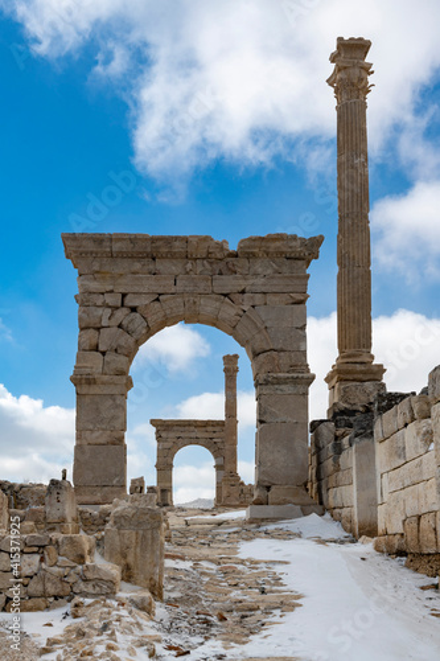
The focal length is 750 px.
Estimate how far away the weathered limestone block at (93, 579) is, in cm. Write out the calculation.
Opposite edges: (72, 585), (120, 585)
Physical span ~ 35.2 cm
Span in pixels = 120 - 72 = 48 px
Depth = focal length * physical span / span in pixels = 750 * 35.2 / 48 = 550.0 cm
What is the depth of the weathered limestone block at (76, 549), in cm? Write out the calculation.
Opposite edges: (58, 548), (95, 548)
Physical span ~ 27.9 cm
Span in pixels = 95 - 58 = 37 px
Depth = focal length * physical span / span in pixels = 750 * 27.9 / 37 = 565.5 cm
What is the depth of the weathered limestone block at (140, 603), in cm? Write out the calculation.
Opposite edges: (129, 595), (155, 609)
Physical span ~ 21.5 cm
Span in pixels = sqrt((155 - 129)**2 + (609 - 595)**2) = 30 px
Depth = focal length * physical span / span in pixels = 750 * 21.5 / 30 = 537.5 cm
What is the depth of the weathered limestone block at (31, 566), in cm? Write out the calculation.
Opposite edges: (30, 553), (30, 577)
Physical span ~ 17.9 cm
Span in pixels = 577 - 553 = 24 px
Depth = focal length * physical span / span in pixels = 750 * 17.9 / 24 = 559.4 cm
